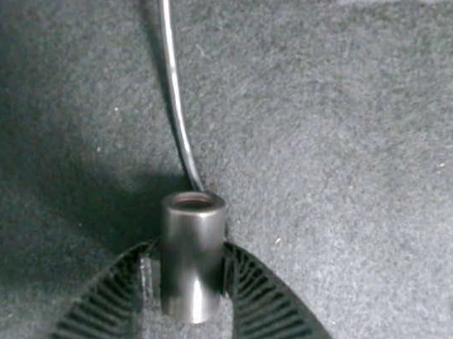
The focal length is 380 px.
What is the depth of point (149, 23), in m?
0.12
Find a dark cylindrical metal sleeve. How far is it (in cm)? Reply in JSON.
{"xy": [193, 214], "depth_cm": 10.3}
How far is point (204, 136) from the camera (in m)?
0.12
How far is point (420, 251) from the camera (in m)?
0.13
